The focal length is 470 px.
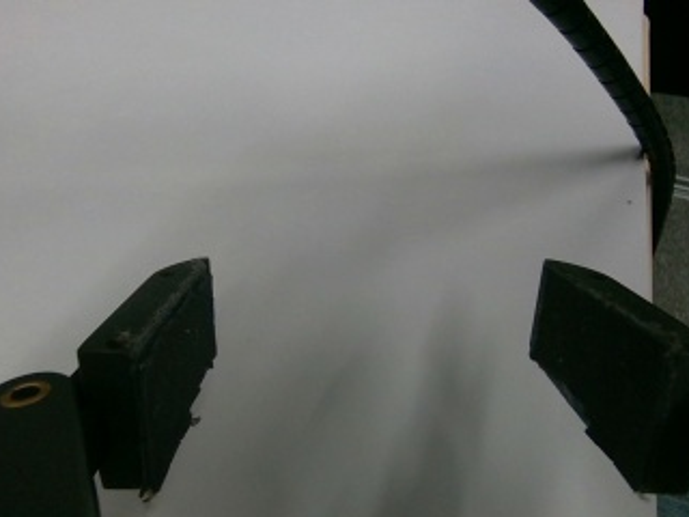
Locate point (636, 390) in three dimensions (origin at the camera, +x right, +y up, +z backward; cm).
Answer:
(4.5, -2.1, -7.3)

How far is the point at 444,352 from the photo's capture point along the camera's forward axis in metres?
0.157

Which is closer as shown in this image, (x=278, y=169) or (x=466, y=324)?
(x=466, y=324)

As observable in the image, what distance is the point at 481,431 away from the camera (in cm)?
13.9

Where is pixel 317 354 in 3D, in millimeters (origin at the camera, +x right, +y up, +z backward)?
(-9, -32, -155)

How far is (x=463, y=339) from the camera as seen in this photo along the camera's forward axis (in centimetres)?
16.0

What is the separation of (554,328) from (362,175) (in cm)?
13.7

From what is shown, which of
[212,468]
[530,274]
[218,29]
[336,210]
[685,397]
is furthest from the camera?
[218,29]

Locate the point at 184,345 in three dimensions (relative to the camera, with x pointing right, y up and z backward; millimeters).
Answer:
(-29, -16, -82)

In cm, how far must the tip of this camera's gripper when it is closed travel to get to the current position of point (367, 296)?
5.8

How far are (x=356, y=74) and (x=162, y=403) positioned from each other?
0.802 ft

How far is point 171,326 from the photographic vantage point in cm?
7.6

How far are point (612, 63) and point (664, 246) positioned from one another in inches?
43.38

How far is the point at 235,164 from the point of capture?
0.221 m

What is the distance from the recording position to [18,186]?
0.689 feet

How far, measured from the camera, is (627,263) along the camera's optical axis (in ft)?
0.595

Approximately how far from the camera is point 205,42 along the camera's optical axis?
1.001ft

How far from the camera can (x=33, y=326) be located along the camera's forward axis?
0.161 metres

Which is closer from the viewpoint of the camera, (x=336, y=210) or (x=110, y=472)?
(x=110, y=472)

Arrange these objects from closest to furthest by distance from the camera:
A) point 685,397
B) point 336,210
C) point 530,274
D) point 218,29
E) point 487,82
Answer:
1. point 685,397
2. point 530,274
3. point 336,210
4. point 487,82
5. point 218,29

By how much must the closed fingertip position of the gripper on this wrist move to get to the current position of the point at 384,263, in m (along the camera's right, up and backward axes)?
(0.008, 0.005, -0.068)

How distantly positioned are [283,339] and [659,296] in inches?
41.39

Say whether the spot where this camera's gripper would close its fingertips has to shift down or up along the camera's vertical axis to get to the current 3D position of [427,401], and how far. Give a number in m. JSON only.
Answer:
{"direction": "down", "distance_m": 0.037}

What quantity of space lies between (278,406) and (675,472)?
0.102 m

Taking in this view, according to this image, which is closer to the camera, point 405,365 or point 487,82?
point 405,365

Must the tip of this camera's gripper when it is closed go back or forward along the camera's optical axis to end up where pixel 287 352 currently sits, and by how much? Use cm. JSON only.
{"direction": "forward", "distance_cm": 4.2}

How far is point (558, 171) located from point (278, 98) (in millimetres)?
150
